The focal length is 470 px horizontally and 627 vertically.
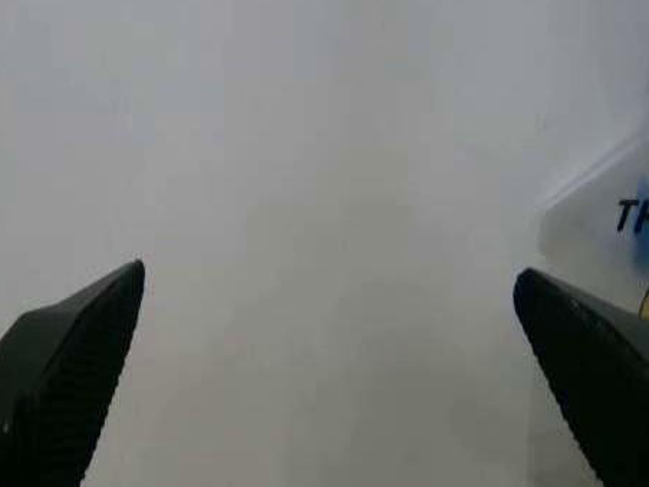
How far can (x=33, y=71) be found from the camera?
0.511 meters

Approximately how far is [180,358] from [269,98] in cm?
25.2

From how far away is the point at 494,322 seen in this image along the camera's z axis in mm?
517

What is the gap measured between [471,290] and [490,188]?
8.3cm

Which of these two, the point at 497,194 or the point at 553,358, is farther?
the point at 497,194

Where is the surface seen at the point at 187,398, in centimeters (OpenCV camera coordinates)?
(-16.8, 14.2, 55.5)

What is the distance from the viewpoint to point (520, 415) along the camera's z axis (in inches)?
20.85

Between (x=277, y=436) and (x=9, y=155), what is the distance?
1.330 ft

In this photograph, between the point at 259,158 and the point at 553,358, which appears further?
the point at 259,158

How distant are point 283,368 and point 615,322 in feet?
1.516

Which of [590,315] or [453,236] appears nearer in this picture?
[590,315]

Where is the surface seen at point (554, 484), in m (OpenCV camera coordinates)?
(0.260, 0.205, 0.535)

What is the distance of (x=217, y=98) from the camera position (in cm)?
50.2

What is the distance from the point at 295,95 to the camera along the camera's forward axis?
19.56 inches

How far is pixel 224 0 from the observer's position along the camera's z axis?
19.21 inches

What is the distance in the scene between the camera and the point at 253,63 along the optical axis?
0.495 meters

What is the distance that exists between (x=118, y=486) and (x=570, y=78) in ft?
2.066

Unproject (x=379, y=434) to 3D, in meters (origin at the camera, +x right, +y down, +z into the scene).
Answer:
(0.064, 0.167, 0.544)

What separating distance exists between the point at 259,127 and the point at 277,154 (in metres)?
0.030

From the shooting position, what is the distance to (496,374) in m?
0.525

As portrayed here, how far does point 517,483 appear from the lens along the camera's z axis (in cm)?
54.2
